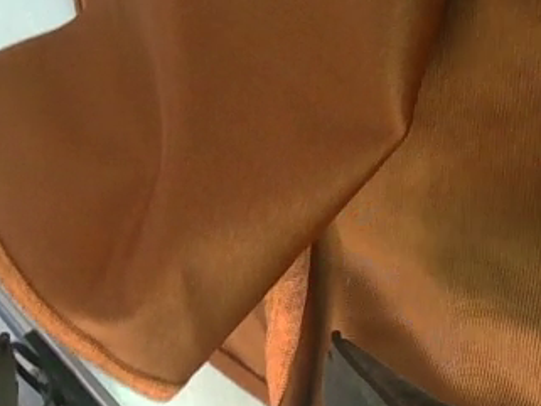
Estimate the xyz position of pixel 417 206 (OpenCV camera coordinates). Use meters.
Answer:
(0.029, 0.001, 0.151)

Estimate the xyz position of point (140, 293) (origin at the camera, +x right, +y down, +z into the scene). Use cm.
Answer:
(-2.7, 1.9, 14.6)

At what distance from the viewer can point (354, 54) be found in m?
0.125

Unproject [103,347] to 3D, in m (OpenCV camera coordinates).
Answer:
(-0.036, 0.031, 0.153)

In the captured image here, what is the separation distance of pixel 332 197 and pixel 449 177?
0.023m

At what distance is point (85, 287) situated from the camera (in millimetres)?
150

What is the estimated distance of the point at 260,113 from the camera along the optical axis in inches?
5.31

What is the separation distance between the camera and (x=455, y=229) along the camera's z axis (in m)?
0.146

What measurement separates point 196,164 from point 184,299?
1.07 inches

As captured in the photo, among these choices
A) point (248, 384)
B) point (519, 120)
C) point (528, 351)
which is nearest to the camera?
point (519, 120)

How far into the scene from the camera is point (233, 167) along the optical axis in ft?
0.449

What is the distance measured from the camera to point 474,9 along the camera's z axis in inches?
4.79

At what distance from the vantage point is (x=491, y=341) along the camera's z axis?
0.152m

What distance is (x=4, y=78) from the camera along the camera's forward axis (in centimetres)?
16.0

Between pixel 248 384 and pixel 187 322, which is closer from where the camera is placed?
pixel 187 322

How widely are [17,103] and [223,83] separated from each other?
0.051 meters

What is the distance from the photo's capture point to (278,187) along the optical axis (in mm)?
135

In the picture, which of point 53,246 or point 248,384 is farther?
point 248,384

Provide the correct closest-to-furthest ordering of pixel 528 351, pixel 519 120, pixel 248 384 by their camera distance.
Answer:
1. pixel 519 120
2. pixel 528 351
3. pixel 248 384

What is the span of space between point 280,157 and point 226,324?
0.123 ft

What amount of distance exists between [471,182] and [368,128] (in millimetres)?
24
